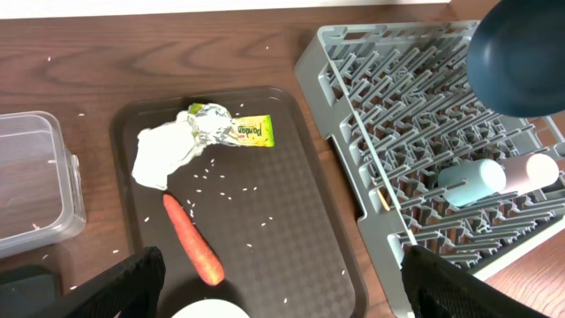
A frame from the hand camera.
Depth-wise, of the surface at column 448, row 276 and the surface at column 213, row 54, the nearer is the surface at column 448, row 276.
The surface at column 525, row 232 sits 55.2 cm from the camera.
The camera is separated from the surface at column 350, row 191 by 50.2 cm.
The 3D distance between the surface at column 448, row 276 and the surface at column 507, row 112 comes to 50.2 cm.
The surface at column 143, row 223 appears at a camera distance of 38.0 cm.
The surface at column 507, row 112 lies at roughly 45.1 cm from the camera.
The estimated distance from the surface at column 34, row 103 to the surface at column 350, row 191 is 49.3 cm.
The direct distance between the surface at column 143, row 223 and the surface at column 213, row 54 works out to 31.0 cm.
